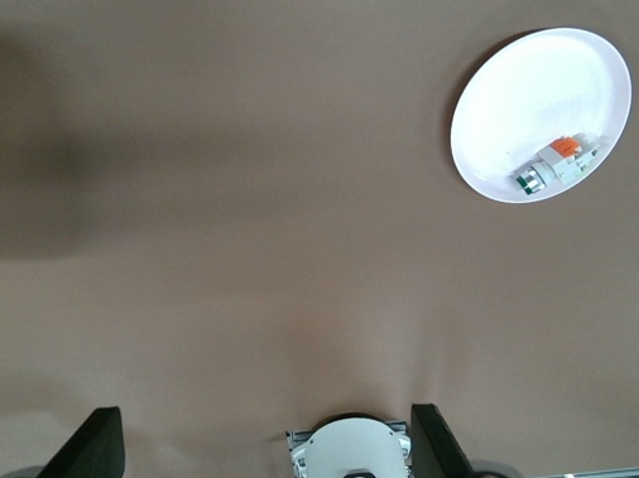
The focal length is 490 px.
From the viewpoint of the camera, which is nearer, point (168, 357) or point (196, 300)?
point (196, 300)

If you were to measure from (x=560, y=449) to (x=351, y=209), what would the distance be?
2.025ft

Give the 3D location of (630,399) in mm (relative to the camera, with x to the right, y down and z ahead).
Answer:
(496, 256, 795)

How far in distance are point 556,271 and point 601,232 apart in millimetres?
71

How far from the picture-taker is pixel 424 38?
47.4 centimetres

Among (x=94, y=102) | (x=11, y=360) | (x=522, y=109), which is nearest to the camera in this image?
(x=94, y=102)

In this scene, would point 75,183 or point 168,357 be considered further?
point 168,357

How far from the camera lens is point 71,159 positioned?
1.649 feet

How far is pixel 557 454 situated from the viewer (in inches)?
33.87

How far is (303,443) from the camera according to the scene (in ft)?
2.556

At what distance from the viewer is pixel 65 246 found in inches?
21.89

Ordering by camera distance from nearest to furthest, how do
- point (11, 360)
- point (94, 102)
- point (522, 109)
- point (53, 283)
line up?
point (94, 102) → point (522, 109) → point (53, 283) → point (11, 360)

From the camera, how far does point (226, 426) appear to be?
74.9 cm

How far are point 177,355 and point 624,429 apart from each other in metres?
0.746

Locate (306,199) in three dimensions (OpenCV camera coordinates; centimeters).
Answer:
(-1.5, -4.4, 55.3)

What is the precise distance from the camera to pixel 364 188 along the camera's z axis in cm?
55.2

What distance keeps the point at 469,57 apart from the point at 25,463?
86.2cm

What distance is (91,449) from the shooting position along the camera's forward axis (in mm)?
124

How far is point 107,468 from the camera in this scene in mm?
136

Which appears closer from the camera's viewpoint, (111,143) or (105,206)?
(111,143)

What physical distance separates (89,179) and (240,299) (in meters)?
0.229

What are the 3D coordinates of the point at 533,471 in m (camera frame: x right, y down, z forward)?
(0.381, 0.414, 0.881)

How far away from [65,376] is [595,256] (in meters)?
0.727
